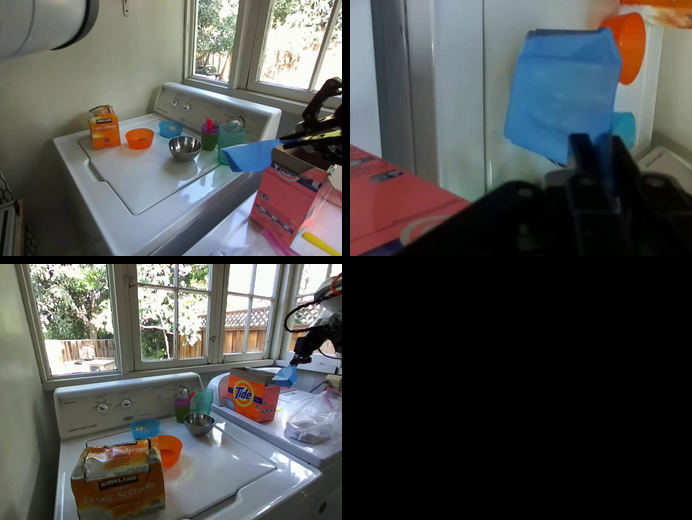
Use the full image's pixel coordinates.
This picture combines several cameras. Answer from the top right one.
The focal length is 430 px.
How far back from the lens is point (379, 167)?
Around 330 mm.
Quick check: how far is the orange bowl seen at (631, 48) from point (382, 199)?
Around 541 mm.
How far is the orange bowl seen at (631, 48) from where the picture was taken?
Around 712 mm.
